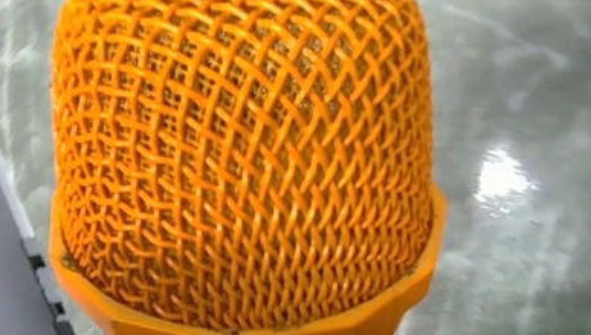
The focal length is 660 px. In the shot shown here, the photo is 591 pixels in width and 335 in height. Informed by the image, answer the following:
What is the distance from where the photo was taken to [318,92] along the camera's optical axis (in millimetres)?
73

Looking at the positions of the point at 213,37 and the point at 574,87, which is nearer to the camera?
the point at 213,37

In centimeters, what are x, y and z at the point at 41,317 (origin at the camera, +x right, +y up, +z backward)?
(-15.1, -8.9, -38.4)

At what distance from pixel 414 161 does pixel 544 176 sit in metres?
0.18

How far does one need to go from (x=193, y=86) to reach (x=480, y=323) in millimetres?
228

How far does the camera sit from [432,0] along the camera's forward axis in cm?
24.0

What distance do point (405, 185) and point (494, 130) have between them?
175mm

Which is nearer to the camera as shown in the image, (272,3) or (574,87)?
(272,3)

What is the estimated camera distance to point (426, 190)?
8.6 cm

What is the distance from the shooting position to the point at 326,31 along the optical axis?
0.238 ft

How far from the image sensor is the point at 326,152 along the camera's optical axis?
0.07 m

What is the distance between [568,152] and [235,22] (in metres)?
0.20

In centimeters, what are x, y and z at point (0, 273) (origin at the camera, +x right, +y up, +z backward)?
(-16.6, -5.9, -36.5)

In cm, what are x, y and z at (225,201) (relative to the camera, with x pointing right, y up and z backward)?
(-0.8, -0.4, -7.3)

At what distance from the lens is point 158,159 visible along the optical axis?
0.237 feet

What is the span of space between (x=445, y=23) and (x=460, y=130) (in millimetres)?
39

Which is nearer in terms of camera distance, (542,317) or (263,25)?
(263,25)

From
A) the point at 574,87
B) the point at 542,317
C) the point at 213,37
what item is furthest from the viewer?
the point at 542,317

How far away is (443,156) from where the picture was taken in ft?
0.83

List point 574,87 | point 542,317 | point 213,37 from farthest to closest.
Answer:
point 542,317 → point 574,87 → point 213,37

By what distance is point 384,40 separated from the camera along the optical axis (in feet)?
0.25

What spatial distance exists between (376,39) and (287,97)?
12 mm

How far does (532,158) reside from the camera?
0.24m
